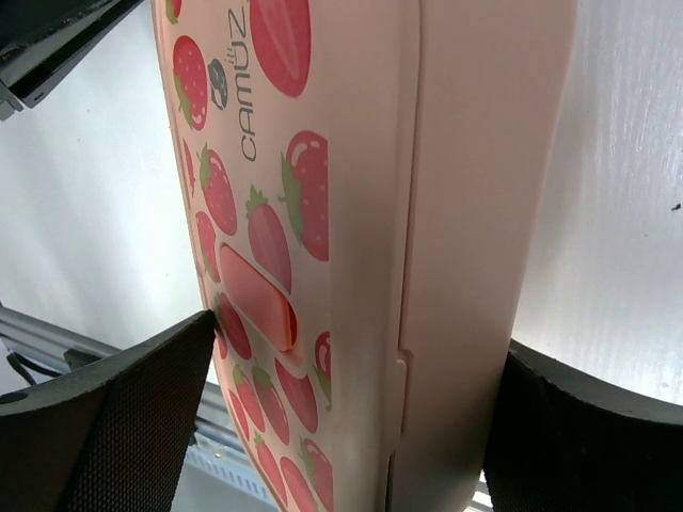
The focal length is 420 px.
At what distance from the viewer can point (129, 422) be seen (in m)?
0.088

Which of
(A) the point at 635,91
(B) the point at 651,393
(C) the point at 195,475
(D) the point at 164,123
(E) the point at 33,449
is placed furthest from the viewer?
(C) the point at 195,475

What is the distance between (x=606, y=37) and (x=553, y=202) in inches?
2.30

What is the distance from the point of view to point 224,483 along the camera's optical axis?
450 mm

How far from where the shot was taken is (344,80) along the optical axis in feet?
0.208

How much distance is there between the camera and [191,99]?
113mm

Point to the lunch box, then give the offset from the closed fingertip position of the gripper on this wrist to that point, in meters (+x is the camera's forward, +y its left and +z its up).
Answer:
(427, 160), offset (-0.084, -0.017, 0.036)

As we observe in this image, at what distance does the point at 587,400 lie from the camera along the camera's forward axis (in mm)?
75

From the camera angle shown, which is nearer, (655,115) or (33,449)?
(33,449)

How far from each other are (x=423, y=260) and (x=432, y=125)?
22 millimetres

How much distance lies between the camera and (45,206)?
37.0 centimetres

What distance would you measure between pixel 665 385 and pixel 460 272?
16.1cm

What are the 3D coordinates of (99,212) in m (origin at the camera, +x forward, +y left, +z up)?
(0.331, 0.193, 0.037)

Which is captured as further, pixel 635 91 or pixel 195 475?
pixel 195 475

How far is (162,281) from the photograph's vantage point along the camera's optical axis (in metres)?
0.331

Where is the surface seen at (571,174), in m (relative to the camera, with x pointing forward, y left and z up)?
(0.158, -0.088, 0.033)

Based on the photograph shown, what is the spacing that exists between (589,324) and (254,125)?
0.167 m

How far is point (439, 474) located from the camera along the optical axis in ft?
0.322
